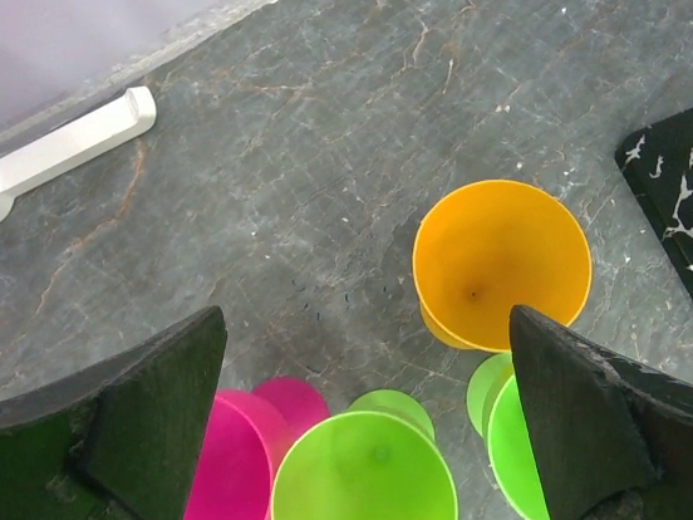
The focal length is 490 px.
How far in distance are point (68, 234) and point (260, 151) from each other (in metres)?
0.189

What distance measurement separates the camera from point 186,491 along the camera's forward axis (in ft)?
0.393

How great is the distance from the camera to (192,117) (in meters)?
0.451

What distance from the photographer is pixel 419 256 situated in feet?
0.797

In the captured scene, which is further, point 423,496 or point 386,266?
point 386,266

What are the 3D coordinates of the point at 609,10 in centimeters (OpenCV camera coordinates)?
(23.1, -21.9, 41.0)

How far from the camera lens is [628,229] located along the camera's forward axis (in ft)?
1.238

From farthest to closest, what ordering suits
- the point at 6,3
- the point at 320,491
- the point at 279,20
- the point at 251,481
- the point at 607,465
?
the point at 279,20 > the point at 6,3 > the point at 320,491 > the point at 251,481 > the point at 607,465

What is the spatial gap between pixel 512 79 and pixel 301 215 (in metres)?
0.217

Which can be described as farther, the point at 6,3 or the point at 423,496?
the point at 6,3

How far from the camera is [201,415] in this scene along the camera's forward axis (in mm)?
130

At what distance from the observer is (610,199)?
383mm

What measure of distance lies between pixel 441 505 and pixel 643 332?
0.765 ft

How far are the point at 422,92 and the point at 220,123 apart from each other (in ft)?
0.602

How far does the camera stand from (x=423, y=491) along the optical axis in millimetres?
263

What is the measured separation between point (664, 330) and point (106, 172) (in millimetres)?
491

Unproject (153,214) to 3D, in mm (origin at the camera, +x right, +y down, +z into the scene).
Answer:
(-170, -41, 441)

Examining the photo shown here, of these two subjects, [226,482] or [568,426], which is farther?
[226,482]

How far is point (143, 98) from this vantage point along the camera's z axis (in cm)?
42.6

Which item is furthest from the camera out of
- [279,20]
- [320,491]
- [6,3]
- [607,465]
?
[279,20]

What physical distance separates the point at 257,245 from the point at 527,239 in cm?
23.4

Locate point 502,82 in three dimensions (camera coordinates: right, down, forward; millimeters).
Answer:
(135, -154, 414)

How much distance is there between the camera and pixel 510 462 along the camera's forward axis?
216mm
